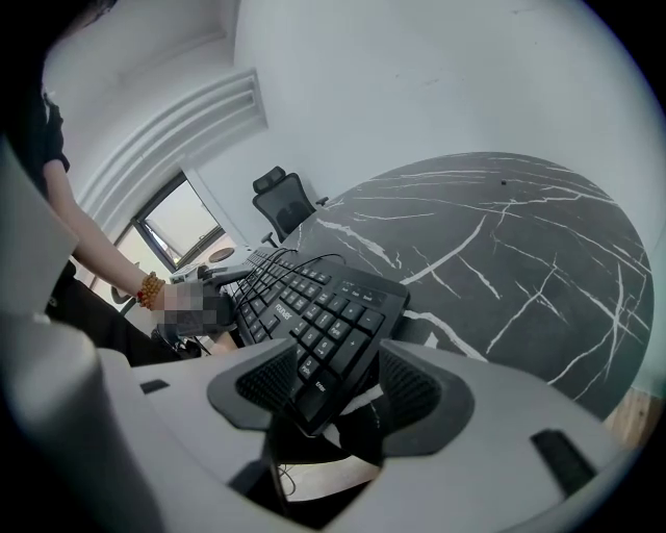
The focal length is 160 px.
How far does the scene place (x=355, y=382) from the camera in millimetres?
90

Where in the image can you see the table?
(500, 240)

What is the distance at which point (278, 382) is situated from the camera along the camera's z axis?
70 millimetres

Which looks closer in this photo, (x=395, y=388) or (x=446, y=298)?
(x=395, y=388)

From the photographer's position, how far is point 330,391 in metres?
0.089

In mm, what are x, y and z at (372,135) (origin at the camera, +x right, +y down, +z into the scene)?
(184, -665, 671)

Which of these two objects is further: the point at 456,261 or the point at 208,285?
the point at 208,285

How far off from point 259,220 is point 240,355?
1.897m

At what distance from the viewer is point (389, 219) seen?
0.282 meters

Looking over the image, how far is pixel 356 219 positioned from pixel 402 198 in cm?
11.6

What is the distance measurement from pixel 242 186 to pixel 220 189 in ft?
0.848

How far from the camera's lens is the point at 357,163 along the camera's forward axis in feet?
2.930

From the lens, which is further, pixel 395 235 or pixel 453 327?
pixel 395 235

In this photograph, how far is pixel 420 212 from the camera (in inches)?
9.78

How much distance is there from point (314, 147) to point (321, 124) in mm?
243

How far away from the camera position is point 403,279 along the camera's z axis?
164 millimetres

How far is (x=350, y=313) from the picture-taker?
0.377 feet

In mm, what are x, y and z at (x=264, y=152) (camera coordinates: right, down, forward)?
(-816, -1279, 1486)
